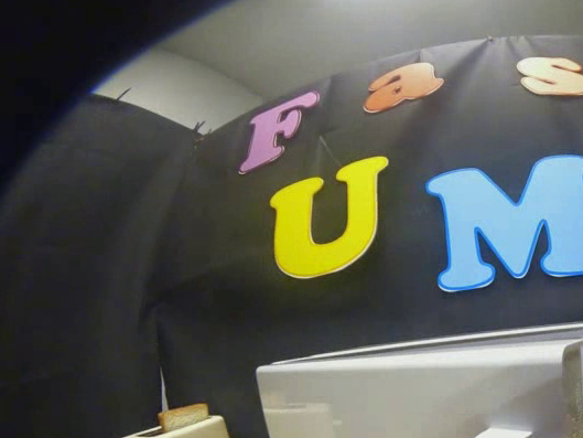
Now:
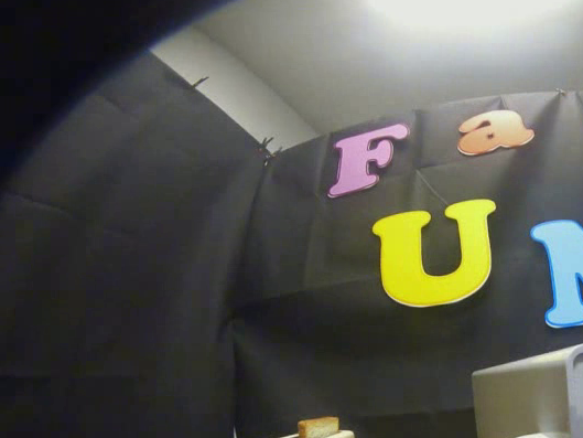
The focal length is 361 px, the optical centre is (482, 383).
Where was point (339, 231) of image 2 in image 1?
[243, 207]
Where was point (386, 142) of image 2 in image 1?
[295, 112]
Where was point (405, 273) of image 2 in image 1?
[294, 243]
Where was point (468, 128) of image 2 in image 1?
[378, 86]
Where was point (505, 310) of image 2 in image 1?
[396, 275]
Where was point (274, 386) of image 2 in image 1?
[188, 368]
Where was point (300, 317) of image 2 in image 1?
[206, 299]
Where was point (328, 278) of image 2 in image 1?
[229, 256]
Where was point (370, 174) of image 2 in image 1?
[277, 146]
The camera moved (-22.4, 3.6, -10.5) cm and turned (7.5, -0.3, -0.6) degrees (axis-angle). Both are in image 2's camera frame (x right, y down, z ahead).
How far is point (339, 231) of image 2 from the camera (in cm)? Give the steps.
Same point in image 1: (243, 207)
Lens distortion: too large to triangulate
Depth by eye ≈ 84.1 cm
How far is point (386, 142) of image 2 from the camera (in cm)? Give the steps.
Same point in image 1: (295, 112)
Lens distortion: too large to triangulate
Depth by eye ≈ 85.9 cm
